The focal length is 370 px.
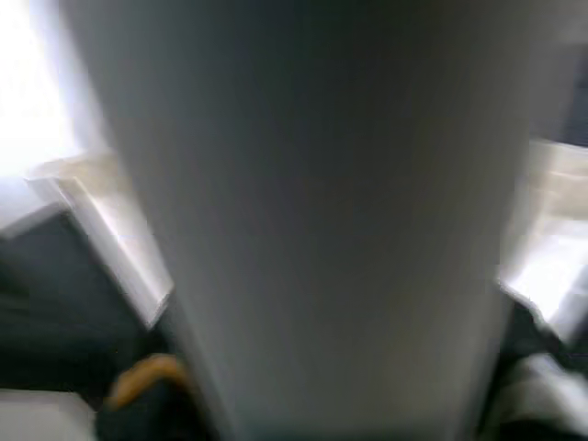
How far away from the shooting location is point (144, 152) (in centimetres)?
4.5

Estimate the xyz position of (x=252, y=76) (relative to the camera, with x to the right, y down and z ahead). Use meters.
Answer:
(-0.004, -0.014, 0.038)

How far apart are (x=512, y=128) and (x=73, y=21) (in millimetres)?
50

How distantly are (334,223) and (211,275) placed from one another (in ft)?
0.06

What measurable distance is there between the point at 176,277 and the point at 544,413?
6.3 cm

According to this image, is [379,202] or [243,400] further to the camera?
[243,400]

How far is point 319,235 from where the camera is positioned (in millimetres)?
47

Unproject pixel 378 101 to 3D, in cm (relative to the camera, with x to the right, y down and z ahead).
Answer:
(0.9, -1.2, 3.9)

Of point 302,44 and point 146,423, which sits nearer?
point 302,44

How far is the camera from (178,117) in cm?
4.2

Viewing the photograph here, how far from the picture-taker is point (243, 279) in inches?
2.02

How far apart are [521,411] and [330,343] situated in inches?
1.44

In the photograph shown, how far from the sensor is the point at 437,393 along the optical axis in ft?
0.20

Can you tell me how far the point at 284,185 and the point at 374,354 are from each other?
0.102 feet

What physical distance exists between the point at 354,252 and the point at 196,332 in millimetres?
31

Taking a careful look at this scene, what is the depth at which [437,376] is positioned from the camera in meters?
0.06

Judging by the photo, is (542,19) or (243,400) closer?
(542,19)

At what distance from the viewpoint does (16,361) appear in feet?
0.39

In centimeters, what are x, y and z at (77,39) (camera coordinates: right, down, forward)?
(-2.4, -1.9, 4.1)

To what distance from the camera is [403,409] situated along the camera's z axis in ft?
0.21

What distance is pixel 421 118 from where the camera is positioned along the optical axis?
0.04 meters
